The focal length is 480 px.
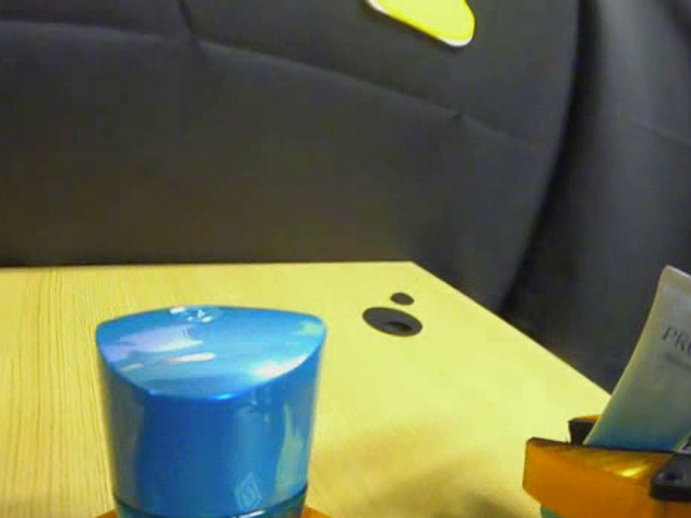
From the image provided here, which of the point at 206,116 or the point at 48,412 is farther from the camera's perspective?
the point at 206,116

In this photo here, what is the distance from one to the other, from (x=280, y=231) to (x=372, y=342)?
0.516 ft

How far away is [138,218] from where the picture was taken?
1.224 ft

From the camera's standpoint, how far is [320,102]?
396mm

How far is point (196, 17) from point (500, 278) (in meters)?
0.539

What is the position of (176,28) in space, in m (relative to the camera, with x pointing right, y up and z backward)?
(-0.110, 0.195, -0.298)

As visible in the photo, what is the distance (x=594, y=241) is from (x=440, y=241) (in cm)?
25.5

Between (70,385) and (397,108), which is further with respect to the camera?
(397,108)

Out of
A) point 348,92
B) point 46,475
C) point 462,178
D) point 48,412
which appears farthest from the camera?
point 462,178

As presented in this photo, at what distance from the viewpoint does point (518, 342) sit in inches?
17.01

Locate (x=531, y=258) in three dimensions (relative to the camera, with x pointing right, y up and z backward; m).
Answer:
(0.282, 0.006, -0.680)

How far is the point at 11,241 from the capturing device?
322mm

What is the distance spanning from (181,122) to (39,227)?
152mm

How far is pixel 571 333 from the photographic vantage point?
2.158 feet

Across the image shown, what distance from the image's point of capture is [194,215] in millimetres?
398

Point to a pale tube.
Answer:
[682, 366]

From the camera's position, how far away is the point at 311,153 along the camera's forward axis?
1.377 ft

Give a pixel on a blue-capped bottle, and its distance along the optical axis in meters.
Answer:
[210, 490], 0.069 meters

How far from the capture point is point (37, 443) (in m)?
0.182
